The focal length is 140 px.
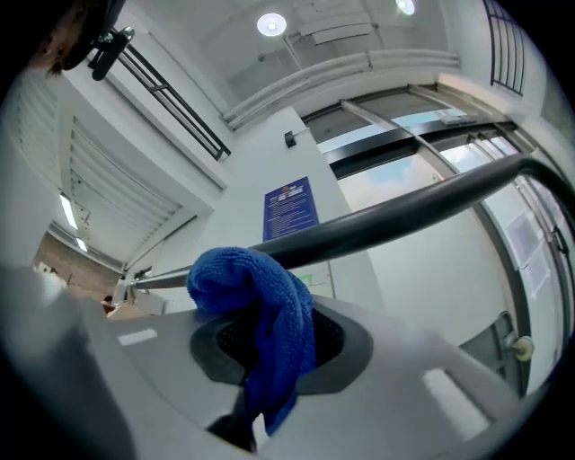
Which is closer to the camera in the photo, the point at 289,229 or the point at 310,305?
the point at 310,305

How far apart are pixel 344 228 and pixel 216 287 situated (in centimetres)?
8.9

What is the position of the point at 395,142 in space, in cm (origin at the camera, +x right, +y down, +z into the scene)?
(95.3, -76.0, 88.7)

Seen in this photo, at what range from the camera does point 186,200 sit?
1.043m

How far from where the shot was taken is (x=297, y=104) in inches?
80.06

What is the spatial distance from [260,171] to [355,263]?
3.239ft

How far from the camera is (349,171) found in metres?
1.087

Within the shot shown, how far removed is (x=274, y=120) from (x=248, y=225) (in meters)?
1.924

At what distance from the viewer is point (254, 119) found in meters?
2.272

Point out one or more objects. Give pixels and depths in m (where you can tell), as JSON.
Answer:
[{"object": "pole", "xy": [405, 219]}, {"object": "cloth", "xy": [289, 314], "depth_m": 0.069}]

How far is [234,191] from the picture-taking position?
1.128 meters

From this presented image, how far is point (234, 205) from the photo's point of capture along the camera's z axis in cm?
101.0

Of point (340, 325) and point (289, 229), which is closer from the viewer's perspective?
point (340, 325)

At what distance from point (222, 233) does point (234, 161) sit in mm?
1144

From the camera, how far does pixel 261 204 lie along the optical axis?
83.7cm

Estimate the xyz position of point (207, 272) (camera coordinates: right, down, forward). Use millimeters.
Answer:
(-47, 26, 71)

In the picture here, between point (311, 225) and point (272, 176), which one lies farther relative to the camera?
point (272, 176)

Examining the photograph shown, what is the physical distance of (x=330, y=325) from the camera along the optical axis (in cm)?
6.7
